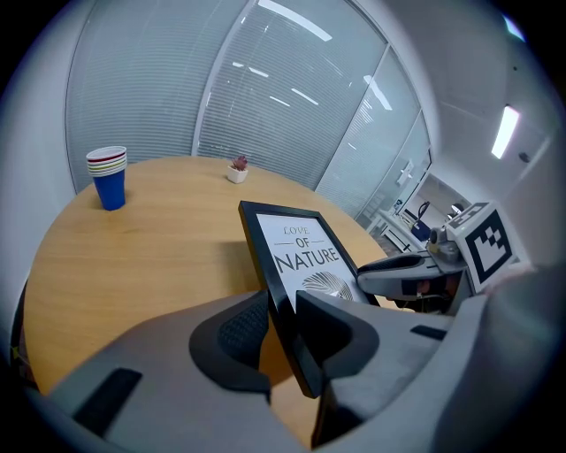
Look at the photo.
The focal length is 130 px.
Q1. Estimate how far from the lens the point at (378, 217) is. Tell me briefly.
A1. That's 139.6 cm.

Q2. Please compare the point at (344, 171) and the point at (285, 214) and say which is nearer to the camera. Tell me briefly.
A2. The point at (285, 214), it seems.

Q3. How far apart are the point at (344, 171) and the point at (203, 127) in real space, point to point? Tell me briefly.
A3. About 133.1 cm apart.

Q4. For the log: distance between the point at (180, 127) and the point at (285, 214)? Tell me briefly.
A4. It's about 95.7 cm.

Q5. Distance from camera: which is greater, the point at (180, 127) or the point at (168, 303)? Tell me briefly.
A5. The point at (180, 127), it's more distant.

